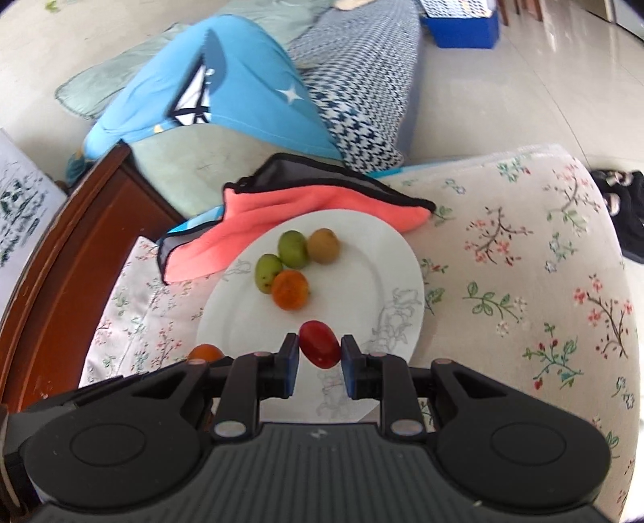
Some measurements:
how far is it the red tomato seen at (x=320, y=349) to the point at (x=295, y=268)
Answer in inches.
It's about 4.8 inches.
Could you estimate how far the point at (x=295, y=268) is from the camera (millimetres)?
Somewhere near 255 millimetres.
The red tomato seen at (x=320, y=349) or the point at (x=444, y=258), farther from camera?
The point at (x=444, y=258) sits farther back.
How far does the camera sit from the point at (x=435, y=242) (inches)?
Somewhere near 8.8 inches.
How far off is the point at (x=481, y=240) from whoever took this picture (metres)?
Looks like 0.203 metres.
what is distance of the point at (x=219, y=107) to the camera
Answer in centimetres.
Depth: 28.2 centimetres.
